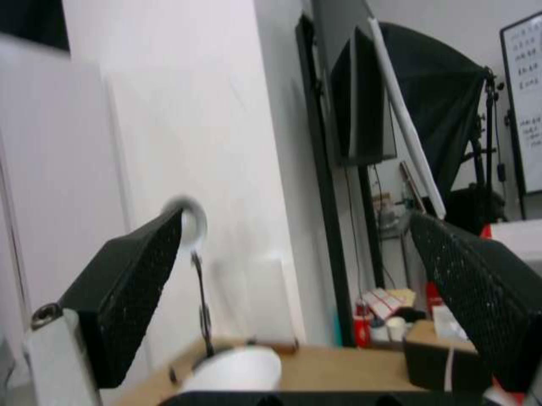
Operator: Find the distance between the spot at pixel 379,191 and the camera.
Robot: 2.482 m
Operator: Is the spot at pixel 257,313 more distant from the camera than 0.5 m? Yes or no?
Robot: yes
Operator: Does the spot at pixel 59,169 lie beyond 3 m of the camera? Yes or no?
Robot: no
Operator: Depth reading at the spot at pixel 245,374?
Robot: 0.685 m
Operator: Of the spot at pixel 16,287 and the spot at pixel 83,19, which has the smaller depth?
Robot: the spot at pixel 16,287
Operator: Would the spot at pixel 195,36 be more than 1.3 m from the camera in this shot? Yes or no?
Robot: no
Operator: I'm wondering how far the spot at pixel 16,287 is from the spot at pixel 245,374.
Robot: 0.898 m
